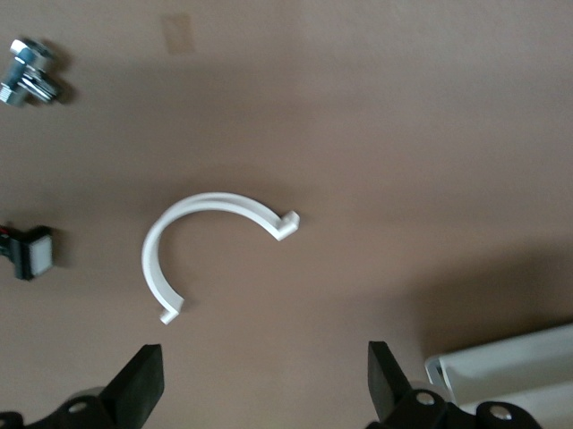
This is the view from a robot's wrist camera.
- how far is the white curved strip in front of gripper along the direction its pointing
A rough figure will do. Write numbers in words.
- eighteen centimetres
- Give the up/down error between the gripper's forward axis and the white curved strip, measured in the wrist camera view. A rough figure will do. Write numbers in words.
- up six centimetres
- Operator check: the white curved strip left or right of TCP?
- left
